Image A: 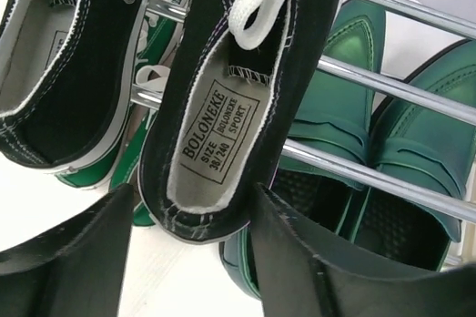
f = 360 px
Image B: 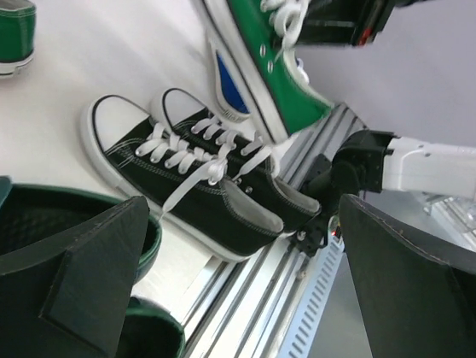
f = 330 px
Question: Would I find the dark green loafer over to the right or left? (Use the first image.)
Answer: Right

